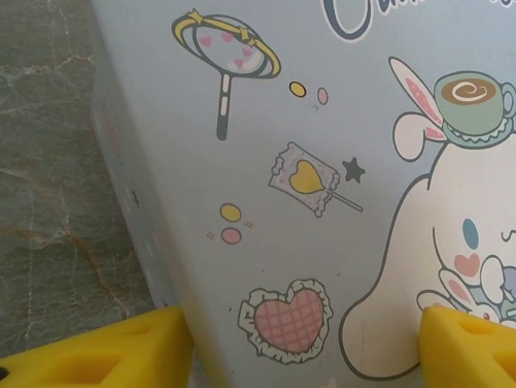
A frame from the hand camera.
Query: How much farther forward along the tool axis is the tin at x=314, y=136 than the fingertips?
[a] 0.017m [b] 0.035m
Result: [a]
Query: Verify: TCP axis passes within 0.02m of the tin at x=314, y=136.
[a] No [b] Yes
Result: [a]
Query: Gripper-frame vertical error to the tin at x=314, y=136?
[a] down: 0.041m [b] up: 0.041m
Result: [b]
